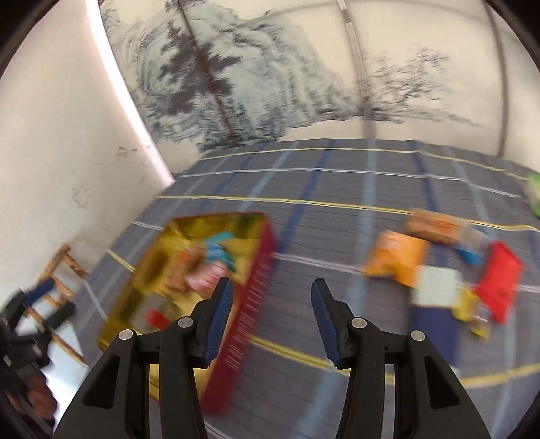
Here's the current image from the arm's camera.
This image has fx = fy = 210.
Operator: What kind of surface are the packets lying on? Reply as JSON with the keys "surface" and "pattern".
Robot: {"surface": "cloth-covered table", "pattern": "dark blue with light stripes and checks"}
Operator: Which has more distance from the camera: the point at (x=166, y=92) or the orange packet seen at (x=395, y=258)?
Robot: The point at (x=166, y=92).
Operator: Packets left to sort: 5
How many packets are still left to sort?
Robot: There are 5 packets left to sort.
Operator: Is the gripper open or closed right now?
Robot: Open
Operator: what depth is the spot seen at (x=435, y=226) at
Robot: Roughly 7.6 inches.
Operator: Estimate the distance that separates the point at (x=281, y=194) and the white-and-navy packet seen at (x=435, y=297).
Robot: Roughly 11.4 inches.
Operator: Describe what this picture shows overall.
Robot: Two black gripper fingers reach up from the bottom edge over a table with a dark blue striped and checked cloth. A red box with a yellow inside holds several small items on the left, and a scattering of colourful packets lies on the right. Behind the table is a pale surface with a grey, marble-like pattern, and the image is somewhat blurred.
